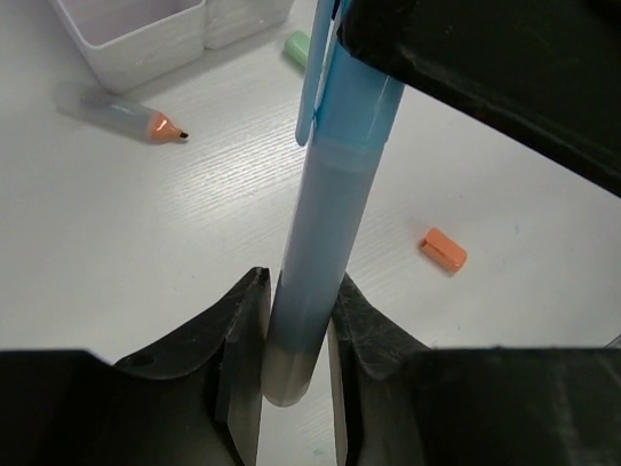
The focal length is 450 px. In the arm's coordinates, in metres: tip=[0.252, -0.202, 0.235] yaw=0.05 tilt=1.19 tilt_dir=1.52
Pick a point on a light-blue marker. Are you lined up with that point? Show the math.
Light-blue marker: at (351, 111)
Going straight down, the gripper lands at: (297, 275)
Error right in the image ≈ -0.005 m (measured in the arm's xy plane; from this camera angle, the point appears right of the landing spot)
Error up in the image ≈ 0.018 m
Image right, in the arm's axes = (cos(yaw), sin(yaw)) = (cos(0.05), sin(0.05)) = (0.999, 0.050)
Image up, in the arm's axes = (-sin(yaw), cos(yaw)) = (-0.050, 0.999)
Move = error right × image right + error up × image up = -0.005 × (0.999, 0.050) + 0.018 × (-0.050, 0.999) = (-0.006, 0.018) m
New position = tip + move = (0.252, -0.202) + (-0.006, 0.018) = (0.246, -0.184) m
Distance to move = √((-0.006)² + 0.018²) = 0.019 m
Lined up (within 0.02 m)? 0.019 < 0.02, so yes
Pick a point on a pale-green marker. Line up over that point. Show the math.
Pale-green marker: at (297, 42)
Going straight down, the gripper lands at: (297, 275)
Error right in the image ≈ 0.037 m
Error up in the image ≈ 0.243 m
Image right, in the arm's axes = (cos(yaw), sin(yaw)) = (cos(0.05), sin(0.05)) = (0.999, 0.050)
Image up, in the arm's axes = (-sin(yaw), cos(yaw)) = (-0.050, 0.999)
Move = error right × image right + error up × image up = 0.037 × (0.999, 0.050) + 0.243 × (-0.050, 0.999) = (0.025, 0.245) m
New position = tip + move = (0.252, -0.202) + (0.025, 0.245) = (0.277, 0.043) m
Distance to move = √(0.025² + 0.245²) = 0.246 m
Already lined up (within 0.02 m)? 0.246 ≥ 0.02, so no
